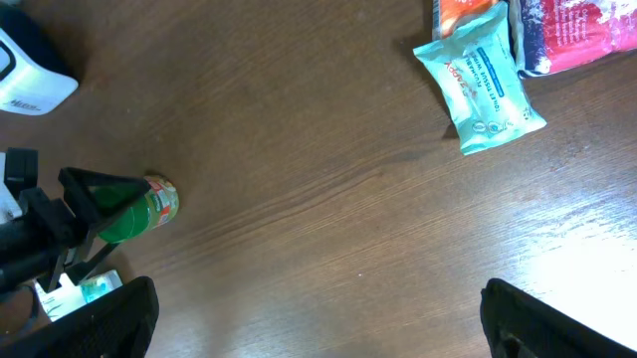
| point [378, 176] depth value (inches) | 14 |
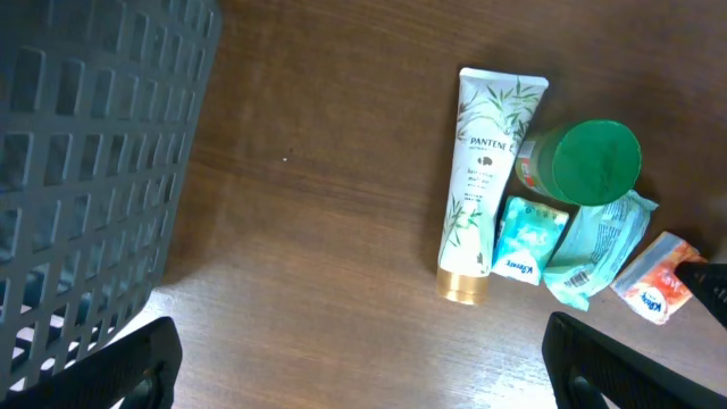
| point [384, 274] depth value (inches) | 15 |
